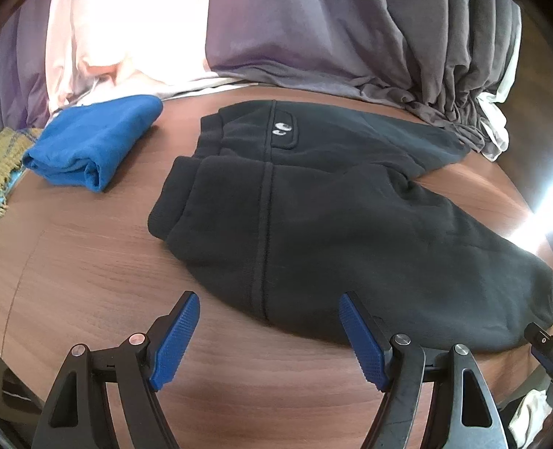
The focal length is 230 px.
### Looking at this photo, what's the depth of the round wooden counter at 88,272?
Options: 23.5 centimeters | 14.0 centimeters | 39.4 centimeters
14.0 centimeters

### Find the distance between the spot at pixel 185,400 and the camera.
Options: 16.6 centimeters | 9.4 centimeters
9.4 centimeters

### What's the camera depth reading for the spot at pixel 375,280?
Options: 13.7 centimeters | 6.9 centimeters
13.7 centimeters

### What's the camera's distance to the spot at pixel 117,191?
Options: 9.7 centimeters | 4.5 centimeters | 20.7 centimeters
20.7 centimeters

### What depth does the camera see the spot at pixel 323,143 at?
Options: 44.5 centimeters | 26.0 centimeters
26.0 centimeters

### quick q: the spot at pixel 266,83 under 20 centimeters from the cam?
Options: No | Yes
No

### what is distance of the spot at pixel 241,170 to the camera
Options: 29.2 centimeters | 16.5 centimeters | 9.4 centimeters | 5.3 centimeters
16.5 centimeters

